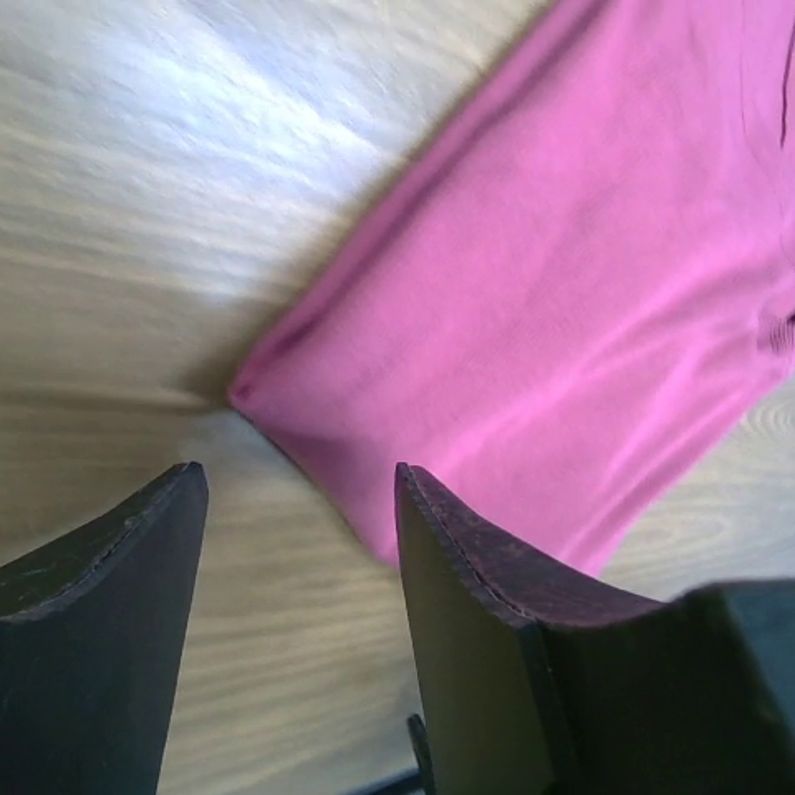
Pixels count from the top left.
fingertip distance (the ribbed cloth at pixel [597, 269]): 11 centimetres
